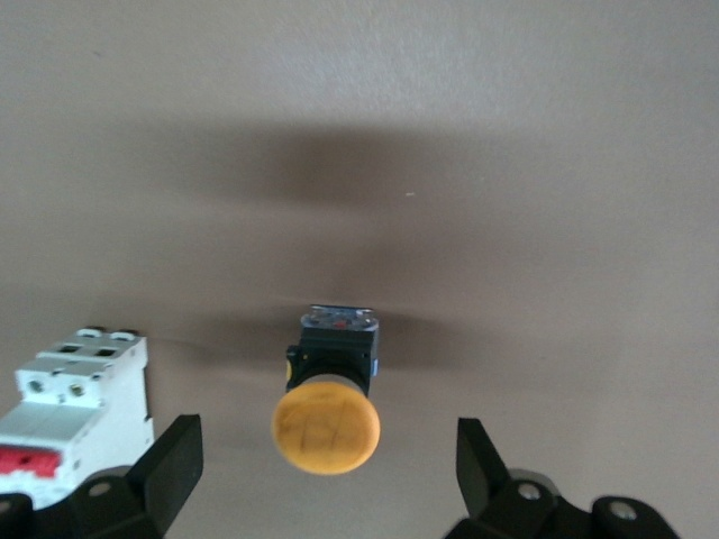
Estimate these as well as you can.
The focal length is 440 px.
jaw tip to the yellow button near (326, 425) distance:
0.013 metres.
